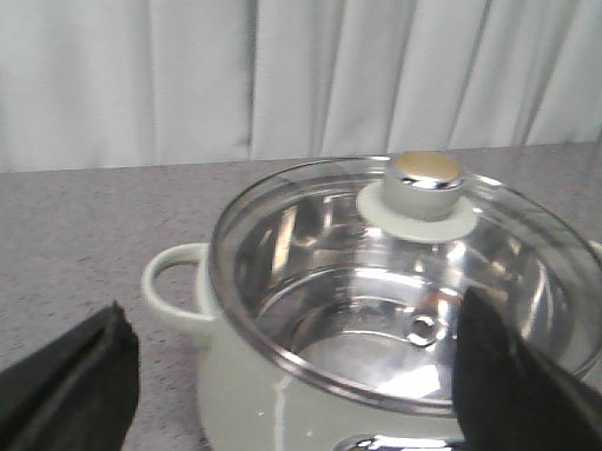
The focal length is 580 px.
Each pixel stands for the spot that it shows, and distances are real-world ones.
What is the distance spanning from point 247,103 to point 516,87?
370mm

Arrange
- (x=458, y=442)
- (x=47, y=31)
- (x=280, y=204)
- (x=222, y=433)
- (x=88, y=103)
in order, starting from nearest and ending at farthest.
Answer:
(x=458, y=442), (x=222, y=433), (x=280, y=204), (x=47, y=31), (x=88, y=103)

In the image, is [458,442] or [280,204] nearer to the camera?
[458,442]

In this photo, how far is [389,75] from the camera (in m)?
0.729

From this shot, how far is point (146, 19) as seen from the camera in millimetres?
610

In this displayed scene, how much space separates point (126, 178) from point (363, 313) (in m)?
0.364

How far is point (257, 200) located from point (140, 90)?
1.096ft

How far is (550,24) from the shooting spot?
2.422 feet

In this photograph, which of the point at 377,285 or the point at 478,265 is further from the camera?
the point at 377,285

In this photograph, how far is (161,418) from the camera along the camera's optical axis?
40.3 centimetres

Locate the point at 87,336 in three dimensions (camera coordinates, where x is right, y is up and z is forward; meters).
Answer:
(-0.034, -0.018, 0.093)

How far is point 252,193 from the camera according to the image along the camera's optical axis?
0.388 meters

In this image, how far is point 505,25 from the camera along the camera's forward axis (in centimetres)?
72.1

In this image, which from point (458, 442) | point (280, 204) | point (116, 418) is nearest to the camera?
point (116, 418)

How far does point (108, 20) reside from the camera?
1.989 feet

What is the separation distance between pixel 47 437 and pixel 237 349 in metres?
0.219

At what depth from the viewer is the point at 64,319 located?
0.479 m

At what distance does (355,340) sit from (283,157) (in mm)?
358

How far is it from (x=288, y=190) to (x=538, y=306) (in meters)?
0.184

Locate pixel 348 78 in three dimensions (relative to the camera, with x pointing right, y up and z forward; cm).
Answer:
(5.8, 18.1, 70.8)

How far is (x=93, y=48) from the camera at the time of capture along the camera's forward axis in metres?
0.621

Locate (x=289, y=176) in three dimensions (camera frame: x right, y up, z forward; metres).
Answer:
(-0.008, 0.036, 0.414)

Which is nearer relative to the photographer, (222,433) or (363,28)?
(222,433)
